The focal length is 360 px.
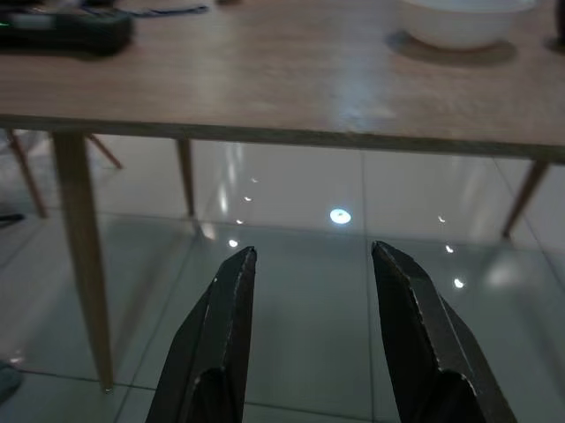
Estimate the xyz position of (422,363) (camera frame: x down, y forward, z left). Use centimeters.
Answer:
(3.1, 7.2, -2.8)

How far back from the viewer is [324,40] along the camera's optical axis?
1.544 feet

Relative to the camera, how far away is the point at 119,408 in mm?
804

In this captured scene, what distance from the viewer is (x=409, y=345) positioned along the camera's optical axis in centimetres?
7.7

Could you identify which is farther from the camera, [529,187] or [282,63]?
[529,187]

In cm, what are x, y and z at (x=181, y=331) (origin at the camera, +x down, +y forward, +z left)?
(2.7, 8.0, 2.3)

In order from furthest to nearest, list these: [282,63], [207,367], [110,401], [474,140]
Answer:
[110,401] → [282,63] → [474,140] → [207,367]

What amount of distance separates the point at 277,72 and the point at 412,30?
20.6cm

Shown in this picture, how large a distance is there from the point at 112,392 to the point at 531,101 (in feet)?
3.132

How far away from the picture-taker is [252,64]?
1.363ft

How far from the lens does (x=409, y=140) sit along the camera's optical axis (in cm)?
30.1

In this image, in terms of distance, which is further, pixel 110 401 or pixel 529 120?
pixel 110 401

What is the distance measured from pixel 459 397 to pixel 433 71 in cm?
40.2

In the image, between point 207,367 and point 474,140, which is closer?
point 207,367

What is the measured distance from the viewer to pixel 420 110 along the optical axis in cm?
32.9

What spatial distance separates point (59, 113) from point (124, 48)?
170 mm

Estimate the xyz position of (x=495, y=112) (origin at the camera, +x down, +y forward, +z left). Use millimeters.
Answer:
(-90, 325, -192)

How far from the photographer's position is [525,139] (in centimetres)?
29.1

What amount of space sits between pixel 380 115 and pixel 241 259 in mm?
270

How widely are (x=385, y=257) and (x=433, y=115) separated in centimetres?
27.0

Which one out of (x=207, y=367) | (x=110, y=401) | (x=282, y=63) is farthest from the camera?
(x=110, y=401)

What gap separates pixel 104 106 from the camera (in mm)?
352

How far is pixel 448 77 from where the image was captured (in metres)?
0.382
